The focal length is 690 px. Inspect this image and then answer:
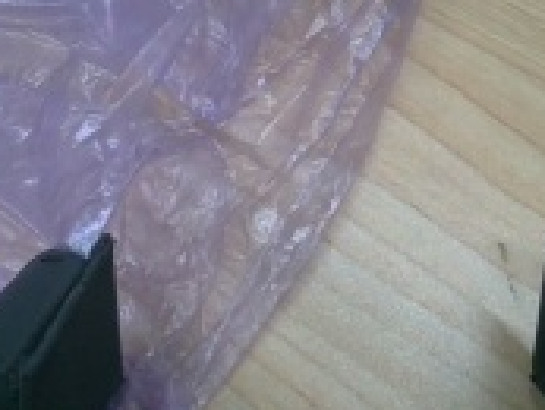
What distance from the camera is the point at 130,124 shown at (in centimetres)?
11.5

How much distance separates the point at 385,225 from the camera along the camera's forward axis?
0.394 feet

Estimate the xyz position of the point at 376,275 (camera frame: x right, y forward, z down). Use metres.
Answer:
(0.017, 0.115, 0.012)

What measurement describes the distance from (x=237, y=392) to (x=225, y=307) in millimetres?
14

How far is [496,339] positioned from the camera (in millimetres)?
109

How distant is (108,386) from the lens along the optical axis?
8.7cm

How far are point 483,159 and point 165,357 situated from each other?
0.068 metres

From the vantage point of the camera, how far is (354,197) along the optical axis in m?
0.123

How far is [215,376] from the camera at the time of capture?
4.19 inches

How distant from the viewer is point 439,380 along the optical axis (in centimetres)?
10.6

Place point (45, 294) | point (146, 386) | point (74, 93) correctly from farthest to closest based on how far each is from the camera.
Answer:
point (74, 93) > point (146, 386) > point (45, 294)

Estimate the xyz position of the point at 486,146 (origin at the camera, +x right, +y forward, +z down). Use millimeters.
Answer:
(40, 129, -11)

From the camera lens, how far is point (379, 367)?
10.7cm

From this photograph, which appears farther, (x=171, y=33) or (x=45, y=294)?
(x=171, y=33)

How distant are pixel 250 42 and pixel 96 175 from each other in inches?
1.69

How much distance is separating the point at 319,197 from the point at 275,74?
0.026 m

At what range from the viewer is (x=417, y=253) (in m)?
0.117

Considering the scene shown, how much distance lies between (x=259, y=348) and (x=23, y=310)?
45 mm

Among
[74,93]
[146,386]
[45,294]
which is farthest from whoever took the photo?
[74,93]

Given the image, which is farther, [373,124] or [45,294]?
[373,124]

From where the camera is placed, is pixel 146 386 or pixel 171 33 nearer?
pixel 146 386

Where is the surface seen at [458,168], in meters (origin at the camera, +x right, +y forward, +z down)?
(0.034, 0.126, -0.007)
